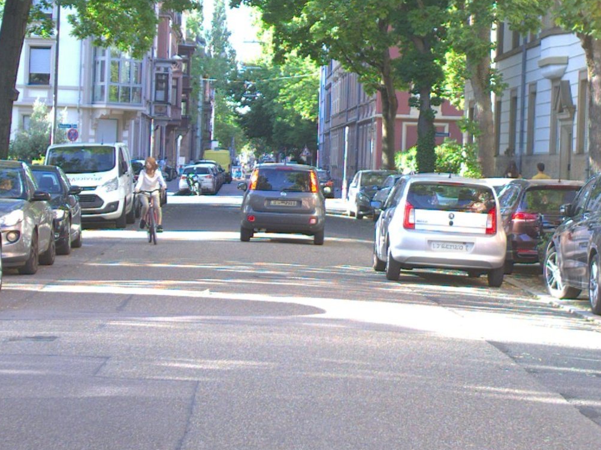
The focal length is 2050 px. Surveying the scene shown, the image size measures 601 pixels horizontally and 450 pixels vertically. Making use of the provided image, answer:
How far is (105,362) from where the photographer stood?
48.7ft

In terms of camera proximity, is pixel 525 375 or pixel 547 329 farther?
pixel 547 329

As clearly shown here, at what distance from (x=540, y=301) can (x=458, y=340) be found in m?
6.96

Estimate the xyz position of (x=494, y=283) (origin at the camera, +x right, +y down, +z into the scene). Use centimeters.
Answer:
(272, 81, 2874)

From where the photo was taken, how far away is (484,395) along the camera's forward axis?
1392cm

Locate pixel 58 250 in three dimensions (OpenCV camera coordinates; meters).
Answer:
(-3.33, 0.34, 28.24)

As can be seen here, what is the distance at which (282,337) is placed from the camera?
57.2 feet

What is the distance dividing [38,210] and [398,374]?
12.0 meters

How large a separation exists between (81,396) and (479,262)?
15.8 m

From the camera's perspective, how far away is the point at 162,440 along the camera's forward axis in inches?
429

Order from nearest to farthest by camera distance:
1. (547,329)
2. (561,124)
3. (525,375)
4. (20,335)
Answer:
(525,375) < (20,335) < (547,329) < (561,124)

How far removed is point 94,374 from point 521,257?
59.4 feet

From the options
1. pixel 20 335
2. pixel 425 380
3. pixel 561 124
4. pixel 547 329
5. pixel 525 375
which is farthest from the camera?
pixel 561 124

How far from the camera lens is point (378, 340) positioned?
691 inches

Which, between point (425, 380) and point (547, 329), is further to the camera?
point (547, 329)

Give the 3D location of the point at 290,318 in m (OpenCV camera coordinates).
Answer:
(-0.10, 0.89, 19.67)

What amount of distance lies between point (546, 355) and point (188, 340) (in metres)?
3.08

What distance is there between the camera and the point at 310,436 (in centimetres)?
1130

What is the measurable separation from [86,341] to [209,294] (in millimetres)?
6569

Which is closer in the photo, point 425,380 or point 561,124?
point 425,380

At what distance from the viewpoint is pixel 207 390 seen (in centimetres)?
1325

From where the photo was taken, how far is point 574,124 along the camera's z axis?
174 ft

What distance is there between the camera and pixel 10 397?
1253 centimetres
